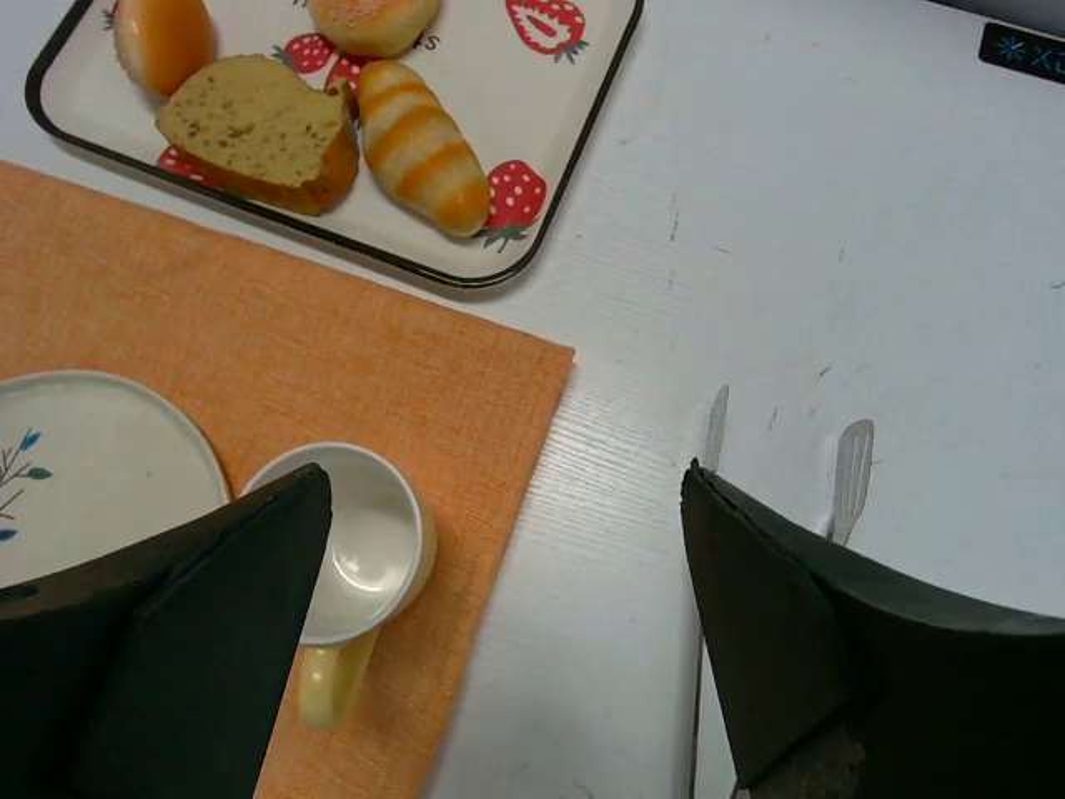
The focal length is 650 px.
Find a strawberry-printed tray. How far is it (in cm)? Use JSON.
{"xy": [523, 70], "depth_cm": 43.4}
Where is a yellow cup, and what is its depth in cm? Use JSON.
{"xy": [378, 561], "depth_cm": 28.2}
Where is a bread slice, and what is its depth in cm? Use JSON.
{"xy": [272, 137], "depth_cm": 39.3}
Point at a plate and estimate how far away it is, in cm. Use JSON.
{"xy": [105, 466], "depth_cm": 36.4}
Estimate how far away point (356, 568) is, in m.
0.28
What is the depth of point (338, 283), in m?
0.39
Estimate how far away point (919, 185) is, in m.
0.42
